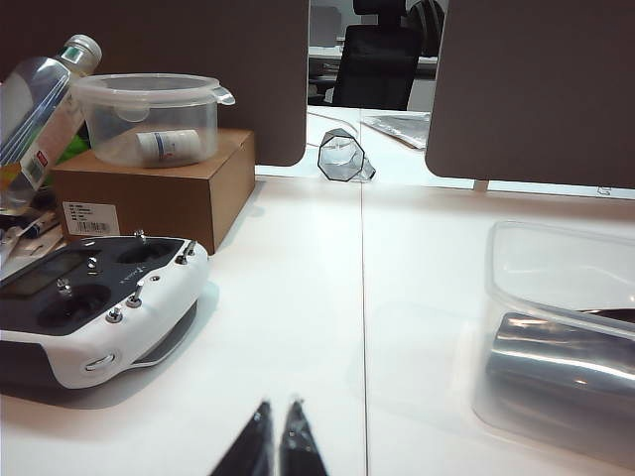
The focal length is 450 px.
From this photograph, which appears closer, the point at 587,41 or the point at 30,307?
the point at 30,307

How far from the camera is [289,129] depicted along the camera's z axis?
70.0cm

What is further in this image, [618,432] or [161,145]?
[161,145]

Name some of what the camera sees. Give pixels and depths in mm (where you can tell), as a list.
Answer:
- white remote controller (94, 312): 303 mm
- plastic bottle (40, 110): 472 mm
- cardboard box (160, 189): 471 mm
- box wall (566, 298): 464 mm
- clear octagonal glass (342, 160)
- small lidded clear container (150, 119)

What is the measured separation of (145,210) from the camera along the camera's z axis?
19.00 inches

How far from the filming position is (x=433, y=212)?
0.654 meters

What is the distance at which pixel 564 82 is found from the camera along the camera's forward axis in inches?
25.67

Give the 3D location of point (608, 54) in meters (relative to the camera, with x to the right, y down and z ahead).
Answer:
(0.394, -0.258, 0.629)

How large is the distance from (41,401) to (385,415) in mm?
237

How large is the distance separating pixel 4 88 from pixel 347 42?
200.5 centimetres

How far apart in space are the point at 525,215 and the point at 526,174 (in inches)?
3.64

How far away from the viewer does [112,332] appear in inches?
11.45

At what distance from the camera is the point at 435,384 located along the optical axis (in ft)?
1.132

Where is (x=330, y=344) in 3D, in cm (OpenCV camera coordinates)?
(0.4, 8.9, 37.9)

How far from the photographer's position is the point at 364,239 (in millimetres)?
563

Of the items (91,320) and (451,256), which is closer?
(91,320)

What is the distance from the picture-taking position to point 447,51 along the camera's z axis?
65.1cm

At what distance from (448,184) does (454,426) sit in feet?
1.727
